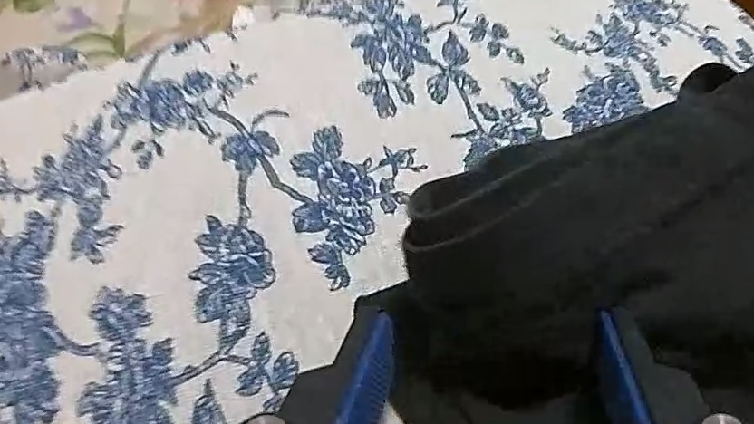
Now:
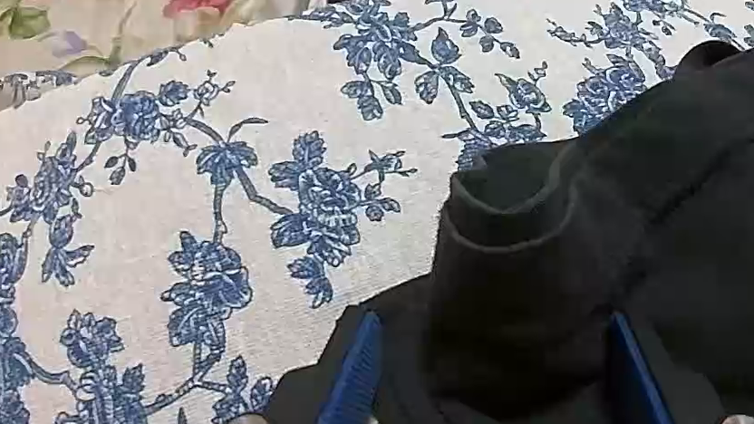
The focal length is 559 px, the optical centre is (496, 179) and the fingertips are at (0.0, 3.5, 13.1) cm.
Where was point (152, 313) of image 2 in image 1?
[181, 290]
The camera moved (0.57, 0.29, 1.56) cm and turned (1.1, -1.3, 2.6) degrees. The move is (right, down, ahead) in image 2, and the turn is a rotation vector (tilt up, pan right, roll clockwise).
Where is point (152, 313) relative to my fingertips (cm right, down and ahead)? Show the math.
Match in image 1: (181, 290)
Lens distortion: too large to triangulate
Depth by eye: about 12.6 cm
Right of the camera: about -9.2 cm
Down from the camera: about 3.6 cm
Offset = (right, down, depth) - fingertips = (-9.2, 3.6, 12.6) - (0.0, 3.5, 13.1) = (-9.2, 0.1, -0.5) cm
Between the fingers? no
